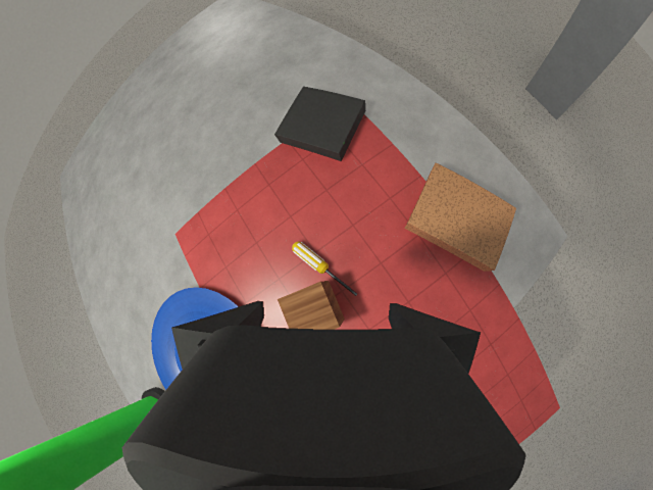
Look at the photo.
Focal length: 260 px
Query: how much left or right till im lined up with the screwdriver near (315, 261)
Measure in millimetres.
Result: 14mm to the left
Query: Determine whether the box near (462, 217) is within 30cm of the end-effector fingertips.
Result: yes
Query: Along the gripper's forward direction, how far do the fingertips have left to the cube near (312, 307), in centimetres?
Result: approximately 10.5cm
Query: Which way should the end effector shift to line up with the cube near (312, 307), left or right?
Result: left
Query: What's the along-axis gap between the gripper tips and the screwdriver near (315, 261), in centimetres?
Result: approximately 15.6cm
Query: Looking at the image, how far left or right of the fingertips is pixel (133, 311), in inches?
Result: 14.3in to the left
